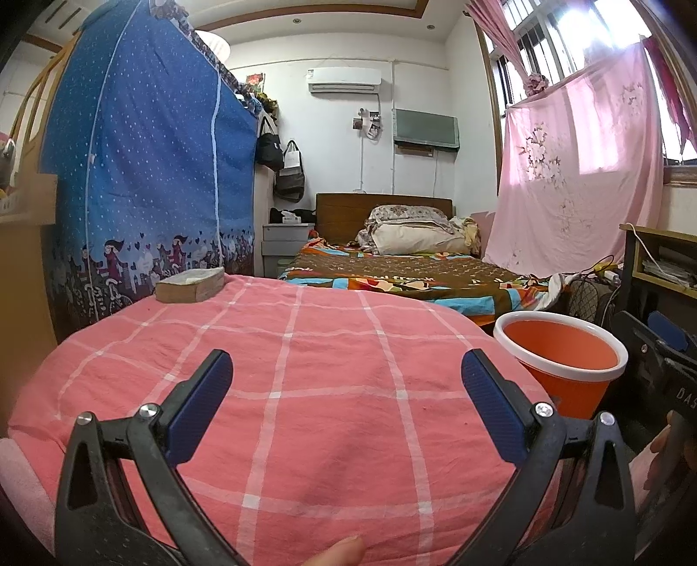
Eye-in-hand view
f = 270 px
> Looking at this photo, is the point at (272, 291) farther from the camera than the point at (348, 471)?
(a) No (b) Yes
(b)
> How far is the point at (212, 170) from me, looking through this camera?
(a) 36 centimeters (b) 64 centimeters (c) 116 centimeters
(c)
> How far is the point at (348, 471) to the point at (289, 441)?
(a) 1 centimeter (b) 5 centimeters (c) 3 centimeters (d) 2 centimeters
(b)
